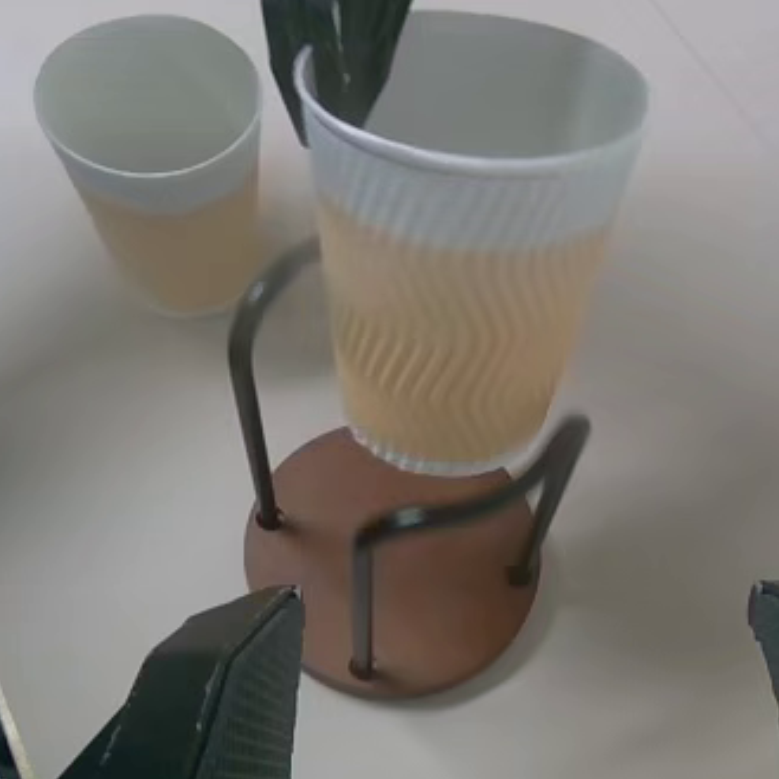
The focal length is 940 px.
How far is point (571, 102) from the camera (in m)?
0.228
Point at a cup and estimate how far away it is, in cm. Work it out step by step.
Pixel: (145, 100)
Edge pixels: (86, 205), (259, 112)
Apparent size = √((259 − 86)² + (205 − 112)²) = 196 px
Actual size ≈ 6.9 cm
Depth = focal length × actual size / apparent size = 940 × 6.9 / 196 = 33.1 cm
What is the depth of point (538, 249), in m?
0.199
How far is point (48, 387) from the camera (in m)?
0.355
